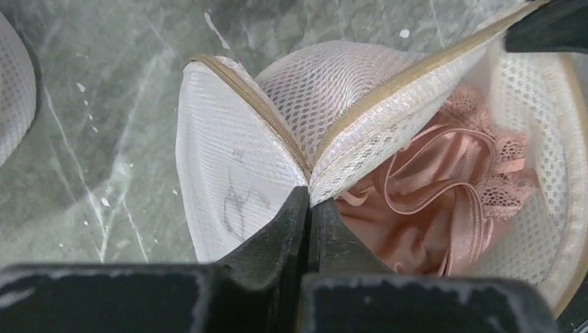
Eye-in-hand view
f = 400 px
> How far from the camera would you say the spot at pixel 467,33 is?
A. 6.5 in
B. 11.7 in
B
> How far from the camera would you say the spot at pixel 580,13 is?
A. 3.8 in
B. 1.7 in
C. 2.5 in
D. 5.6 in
D
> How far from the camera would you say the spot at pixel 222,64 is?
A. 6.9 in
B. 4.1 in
A
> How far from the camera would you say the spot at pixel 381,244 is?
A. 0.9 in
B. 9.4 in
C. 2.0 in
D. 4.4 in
B
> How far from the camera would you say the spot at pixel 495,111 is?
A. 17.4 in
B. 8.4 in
B
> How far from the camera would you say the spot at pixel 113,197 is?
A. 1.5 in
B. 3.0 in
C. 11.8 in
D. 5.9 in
C
